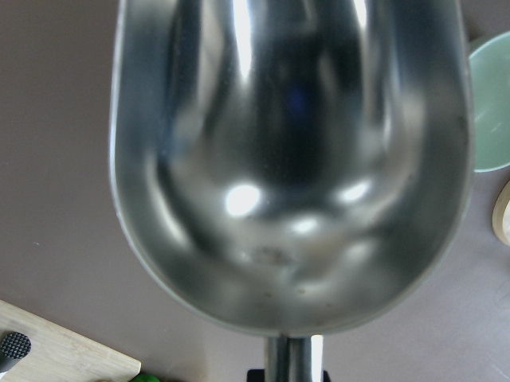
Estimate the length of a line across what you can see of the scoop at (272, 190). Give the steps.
Real size ~ 13.2 cm
Opposite edges: (112, 190), (467, 190)
Apparent size = 467 - 112 = 355 px
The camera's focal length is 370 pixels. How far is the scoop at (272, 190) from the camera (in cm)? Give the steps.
Depth = focal length * real size / apparent size = 370 * 13.2 / 355 = 13.8 cm
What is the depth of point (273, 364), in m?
0.116
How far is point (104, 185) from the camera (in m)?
0.369
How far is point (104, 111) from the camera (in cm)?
33.5
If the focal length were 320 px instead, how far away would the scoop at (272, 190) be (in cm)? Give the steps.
Depth = focal length * real size / apparent size = 320 * 13.2 / 355 = 11.9 cm
